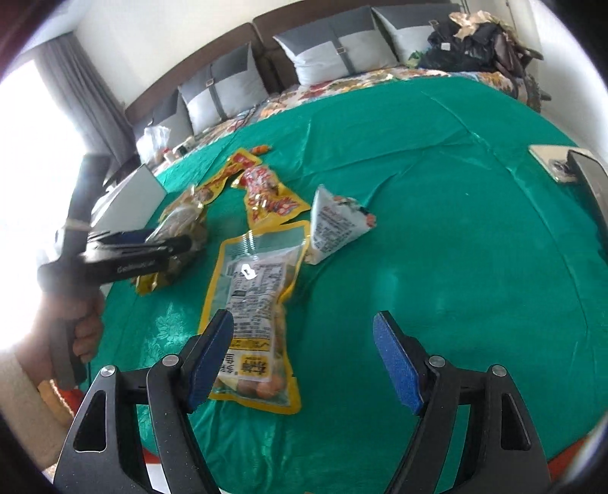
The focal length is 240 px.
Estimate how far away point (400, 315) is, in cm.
13.6
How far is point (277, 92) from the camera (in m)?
1.173
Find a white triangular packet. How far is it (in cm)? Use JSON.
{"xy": [334, 224], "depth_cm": 17.1}
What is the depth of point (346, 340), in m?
0.141
